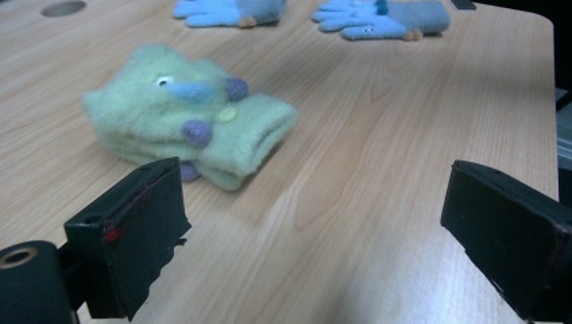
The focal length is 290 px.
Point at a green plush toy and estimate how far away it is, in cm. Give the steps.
Pixel: (173, 108)
Opposite edges: (102, 86), (271, 147)
Span in pixels = √((271 − 102)² + (147 − 86)²) = 180 px
Real span ≈ 10.6 cm
Depth = focal length × real span / span in pixels = 290 × 10.6 / 180 = 17.1 cm
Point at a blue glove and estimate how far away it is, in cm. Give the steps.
Pixel: (243, 14)
Opposite edges: (173, 14), (281, 14)
Span in pixels = 281 − 173 = 108 px
Real span ≈ 12.5 cm
Depth = focal length × real span / span in pixels = 290 × 12.5 / 108 = 33.6 cm
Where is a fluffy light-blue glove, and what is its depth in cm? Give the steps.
Pixel: (413, 19)
Opposite edges: (313, 20), (449, 20)
Span in pixels = 449 − 313 = 136 px
Real span ≈ 13.9 cm
Depth = focal length × real span / span in pixels = 290 × 13.9 / 136 = 29.6 cm
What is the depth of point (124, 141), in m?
0.173
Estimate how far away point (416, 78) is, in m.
0.255
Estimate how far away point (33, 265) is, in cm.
5.4
